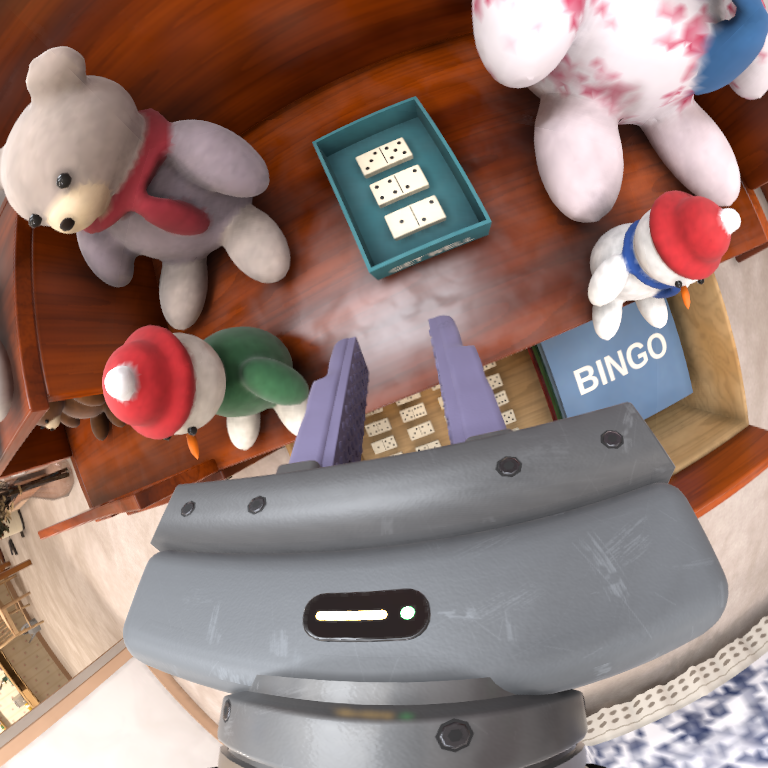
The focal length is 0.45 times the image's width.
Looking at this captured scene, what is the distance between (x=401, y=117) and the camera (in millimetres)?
257

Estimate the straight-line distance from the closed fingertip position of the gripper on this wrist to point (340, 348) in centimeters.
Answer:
2.6

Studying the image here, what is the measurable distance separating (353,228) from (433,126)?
0.381 feet

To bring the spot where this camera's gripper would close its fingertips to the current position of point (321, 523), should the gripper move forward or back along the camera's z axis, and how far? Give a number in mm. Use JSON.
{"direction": "back", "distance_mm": 93}

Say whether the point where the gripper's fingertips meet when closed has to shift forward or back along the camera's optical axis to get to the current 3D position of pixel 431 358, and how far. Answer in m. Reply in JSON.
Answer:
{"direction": "forward", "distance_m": 0.135}

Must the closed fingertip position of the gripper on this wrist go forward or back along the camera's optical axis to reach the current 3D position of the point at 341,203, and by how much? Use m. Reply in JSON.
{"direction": "forward", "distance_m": 0.106}

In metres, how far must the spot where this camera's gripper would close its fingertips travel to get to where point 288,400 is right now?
0.122

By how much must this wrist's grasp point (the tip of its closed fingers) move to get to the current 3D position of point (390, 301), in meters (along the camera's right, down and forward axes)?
(0.000, -0.053, 0.137)

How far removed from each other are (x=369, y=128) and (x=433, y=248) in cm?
14.0

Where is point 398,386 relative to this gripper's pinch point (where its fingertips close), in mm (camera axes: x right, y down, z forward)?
(6, 19, 143)

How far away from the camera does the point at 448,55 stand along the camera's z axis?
248mm

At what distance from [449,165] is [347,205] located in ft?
0.318

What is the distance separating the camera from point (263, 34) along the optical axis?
17.8 centimetres

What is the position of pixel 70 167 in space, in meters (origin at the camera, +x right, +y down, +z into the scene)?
(-0.179, -0.124, 0.112)

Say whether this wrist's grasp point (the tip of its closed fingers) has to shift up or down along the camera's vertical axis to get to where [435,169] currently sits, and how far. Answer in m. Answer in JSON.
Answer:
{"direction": "up", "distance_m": 0.174}

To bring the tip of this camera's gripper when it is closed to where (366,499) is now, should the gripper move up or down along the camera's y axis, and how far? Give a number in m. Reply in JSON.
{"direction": "down", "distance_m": 0.037}

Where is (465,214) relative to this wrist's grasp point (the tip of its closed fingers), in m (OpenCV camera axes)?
(0.063, -0.127, 0.114)

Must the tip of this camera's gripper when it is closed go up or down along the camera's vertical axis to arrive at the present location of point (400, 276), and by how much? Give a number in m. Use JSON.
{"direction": "up", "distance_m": 0.075}

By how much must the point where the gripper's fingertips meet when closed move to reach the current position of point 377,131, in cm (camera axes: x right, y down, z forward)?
(-1.2, -22.3, 11.7)

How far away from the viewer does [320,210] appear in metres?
0.293
